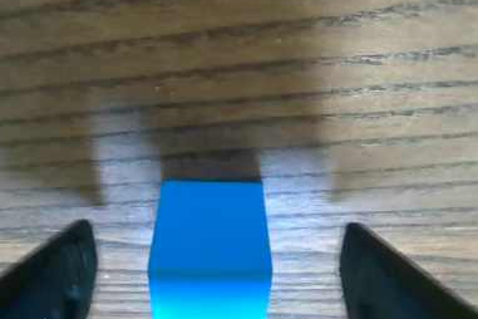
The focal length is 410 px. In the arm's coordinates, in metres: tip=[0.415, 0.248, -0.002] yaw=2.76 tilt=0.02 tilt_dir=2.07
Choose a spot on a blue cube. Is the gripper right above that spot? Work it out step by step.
Blue cube: pixel (208, 255)
Spot straight below the gripper: (220, 242)
Offset right in the image ≈ -0.002 m
Offset up in the image ≈ 0.009 m, ignoring height (the point only appears below the landing spot because of the viewpoint)
Image right, in the arm's axes = (cos(yaw), sin(yaw)) = (cos(2.76), sin(2.76)) = (-0.928, 0.372)
Image up, in the arm's axes = (-sin(yaw), cos(yaw)) = (-0.372, -0.928)
Move = offset right × image right + offset up × image up = -0.002 × (-0.928, 0.372) + 0.009 × (-0.372, -0.928) = (-0.001, -0.009) m
Target = tip + move = (0.415, 0.248) + (-0.001, -0.009) = (0.414, 0.239) m
Length of the move = √((-0.001)² + (-0.009)²) = 0.009 m
Lined up (within 0.02 m)? 0.009 < 0.02, so yes
